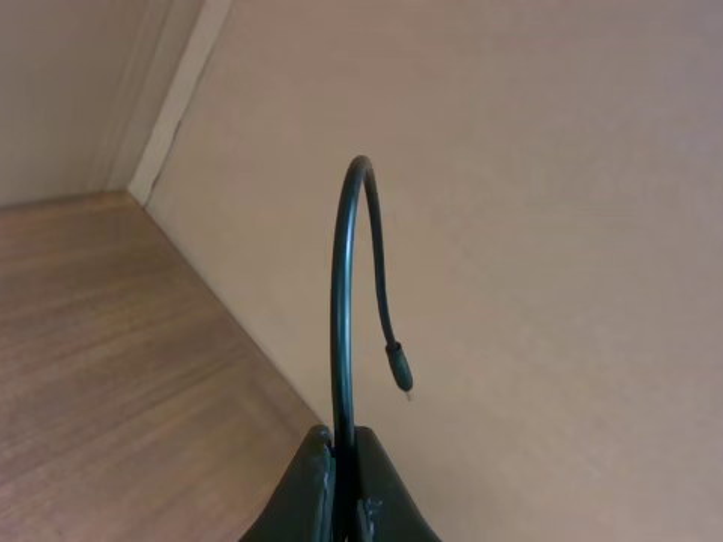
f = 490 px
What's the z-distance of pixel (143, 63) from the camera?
I'd estimate 0.465 metres.
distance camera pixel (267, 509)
Maybe 0.062 metres.
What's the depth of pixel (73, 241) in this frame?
It's 0.509 metres away.
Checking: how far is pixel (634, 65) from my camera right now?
Depth: 0.305 metres.
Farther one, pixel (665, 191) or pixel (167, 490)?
It would be pixel (167, 490).
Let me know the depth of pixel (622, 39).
0.305 metres, roughly.
